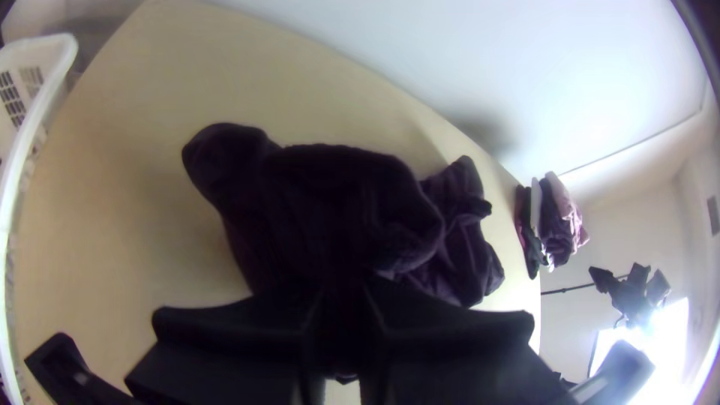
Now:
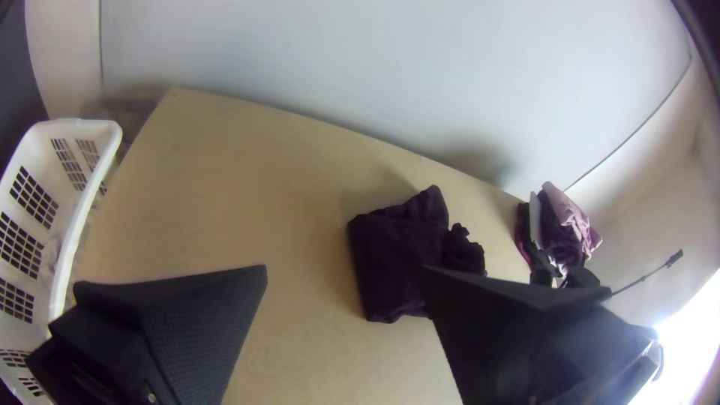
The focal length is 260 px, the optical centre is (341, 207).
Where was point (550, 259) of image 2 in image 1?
[543, 247]
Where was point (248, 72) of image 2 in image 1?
out of view
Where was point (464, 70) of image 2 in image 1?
[506, 41]
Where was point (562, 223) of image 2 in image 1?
[563, 216]
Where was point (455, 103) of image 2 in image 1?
[485, 70]
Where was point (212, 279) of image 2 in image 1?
on the gripper
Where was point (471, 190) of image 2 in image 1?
[483, 164]
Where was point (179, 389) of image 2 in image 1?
on the gripper
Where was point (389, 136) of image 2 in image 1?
[404, 88]
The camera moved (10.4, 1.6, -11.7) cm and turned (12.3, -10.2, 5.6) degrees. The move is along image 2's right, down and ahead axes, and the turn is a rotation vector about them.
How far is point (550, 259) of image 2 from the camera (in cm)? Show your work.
Match in image 1: (543, 247)
Lens distortion: too large to triangulate
Depth by eye ≈ 58.8 cm
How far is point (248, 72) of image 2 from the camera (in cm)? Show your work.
Match in image 1: out of view, so can't triangulate
Depth by eye ≈ 54.5 cm
